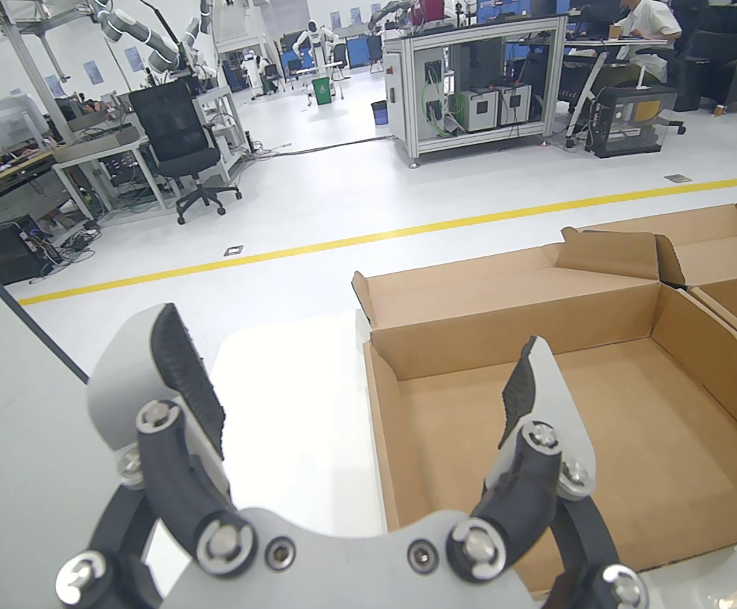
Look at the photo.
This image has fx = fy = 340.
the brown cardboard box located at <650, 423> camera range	12 inches
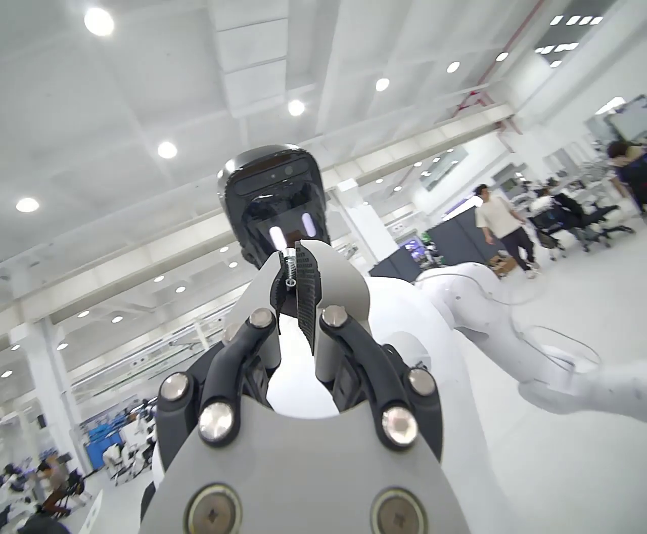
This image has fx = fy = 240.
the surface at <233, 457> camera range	2 inches
